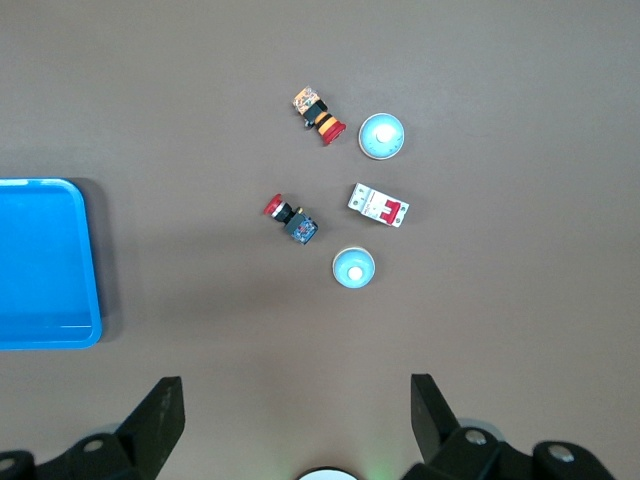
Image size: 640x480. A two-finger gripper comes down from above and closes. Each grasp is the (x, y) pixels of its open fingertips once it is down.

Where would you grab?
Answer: [[369, 223], [385, 186]]

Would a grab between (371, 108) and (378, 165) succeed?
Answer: Yes

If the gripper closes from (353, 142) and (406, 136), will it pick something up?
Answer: Yes

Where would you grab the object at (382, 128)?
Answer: [[370, 109], [390, 164]]

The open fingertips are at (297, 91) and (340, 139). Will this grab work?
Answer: Yes

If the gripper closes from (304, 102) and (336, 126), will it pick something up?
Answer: No

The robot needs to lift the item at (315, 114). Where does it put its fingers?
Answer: [[302, 132], [332, 102]]

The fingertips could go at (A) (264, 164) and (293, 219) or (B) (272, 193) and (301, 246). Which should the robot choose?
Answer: B

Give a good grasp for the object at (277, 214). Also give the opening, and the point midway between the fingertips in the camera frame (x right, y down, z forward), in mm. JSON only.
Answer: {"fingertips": [[280, 231], [306, 201]], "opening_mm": 58, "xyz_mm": [-43, -37, 576]}

